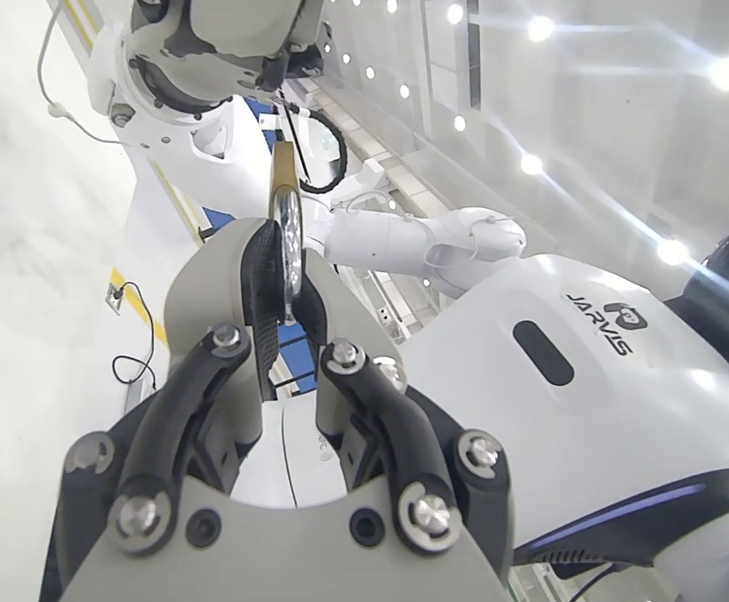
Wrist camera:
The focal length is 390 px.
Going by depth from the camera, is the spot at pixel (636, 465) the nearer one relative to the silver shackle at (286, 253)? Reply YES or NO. NO
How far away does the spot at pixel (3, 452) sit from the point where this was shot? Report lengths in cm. 20.8 centimetres
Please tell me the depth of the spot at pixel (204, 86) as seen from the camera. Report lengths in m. 0.184 metres
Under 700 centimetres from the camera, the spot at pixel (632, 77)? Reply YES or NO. YES
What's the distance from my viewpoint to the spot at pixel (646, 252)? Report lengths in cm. 402.5 centimetres
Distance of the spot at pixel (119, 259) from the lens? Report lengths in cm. 180.2 centimetres
